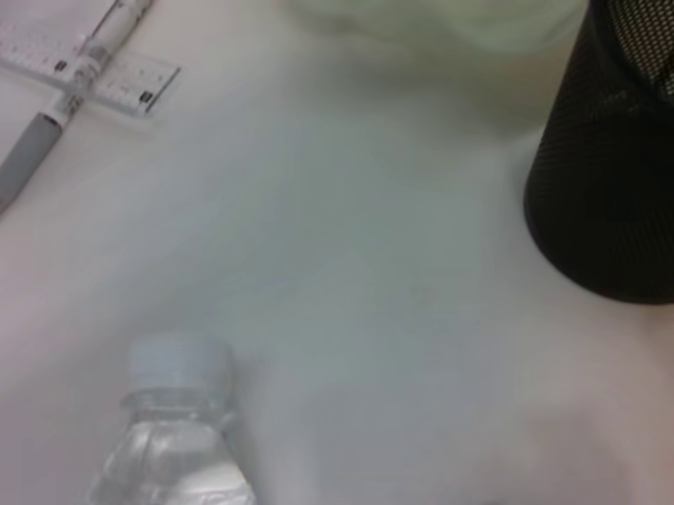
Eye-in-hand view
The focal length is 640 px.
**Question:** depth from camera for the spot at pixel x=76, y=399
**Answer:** It's 23.1 cm away.

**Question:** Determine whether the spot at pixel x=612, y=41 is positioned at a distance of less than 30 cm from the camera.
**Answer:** Yes

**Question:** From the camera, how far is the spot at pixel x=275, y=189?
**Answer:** Estimated at 26.2 cm.

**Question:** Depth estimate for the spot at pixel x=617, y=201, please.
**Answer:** Estimated at 18.5 cm.

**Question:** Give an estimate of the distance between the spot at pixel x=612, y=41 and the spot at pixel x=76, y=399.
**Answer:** Estimated: 20.6 cm.

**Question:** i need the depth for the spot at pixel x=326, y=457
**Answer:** 21.6 cm or so.

